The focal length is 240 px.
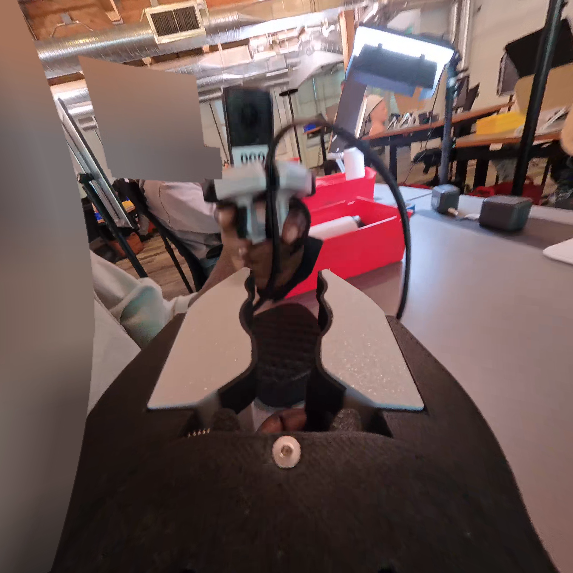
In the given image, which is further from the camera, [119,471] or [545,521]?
[545,521]

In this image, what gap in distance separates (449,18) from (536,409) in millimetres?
6887

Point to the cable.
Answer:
(403,216)

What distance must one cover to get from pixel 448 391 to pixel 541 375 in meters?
0.291

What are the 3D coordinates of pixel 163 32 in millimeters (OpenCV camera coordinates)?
(-1681, -3463, 3283)

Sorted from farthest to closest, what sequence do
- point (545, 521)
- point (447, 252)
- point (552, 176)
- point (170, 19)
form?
point (170, 19)
point (552, 176)
point (447, 252)
point (545, 521)

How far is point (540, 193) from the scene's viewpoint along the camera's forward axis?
1.955 meters

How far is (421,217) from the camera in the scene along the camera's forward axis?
68.6cm

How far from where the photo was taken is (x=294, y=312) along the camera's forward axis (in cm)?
40.4

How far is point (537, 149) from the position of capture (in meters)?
1.452

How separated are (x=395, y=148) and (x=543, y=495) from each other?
3.562m

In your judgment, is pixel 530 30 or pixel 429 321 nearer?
pixel 429 321

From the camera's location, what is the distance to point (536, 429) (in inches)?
8.29

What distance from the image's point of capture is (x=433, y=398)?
0.065 meters

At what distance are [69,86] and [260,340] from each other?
6.673m

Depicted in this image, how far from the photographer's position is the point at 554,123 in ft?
4.814

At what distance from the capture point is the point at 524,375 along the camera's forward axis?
0.827 ft

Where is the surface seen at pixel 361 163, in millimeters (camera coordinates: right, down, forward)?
(289, -471, 923)
